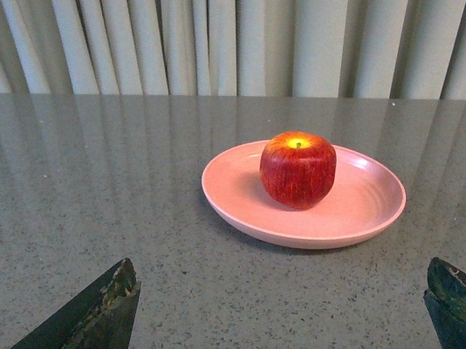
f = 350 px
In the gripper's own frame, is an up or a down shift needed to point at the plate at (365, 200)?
down
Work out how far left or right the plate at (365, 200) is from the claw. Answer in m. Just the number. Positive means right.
0.113
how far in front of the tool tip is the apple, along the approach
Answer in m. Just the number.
0.194
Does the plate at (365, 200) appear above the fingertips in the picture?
yes
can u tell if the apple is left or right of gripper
right
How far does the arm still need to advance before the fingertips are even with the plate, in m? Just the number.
0.219
